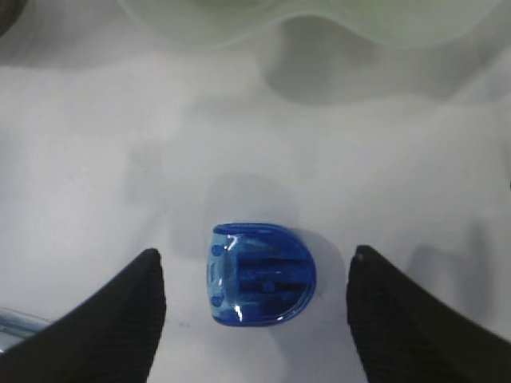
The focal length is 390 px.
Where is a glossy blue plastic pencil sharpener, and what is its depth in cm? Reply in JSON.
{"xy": [261, 269], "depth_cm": 14.6}
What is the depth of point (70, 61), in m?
0.17
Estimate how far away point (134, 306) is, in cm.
9.4
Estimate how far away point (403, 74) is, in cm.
16.4
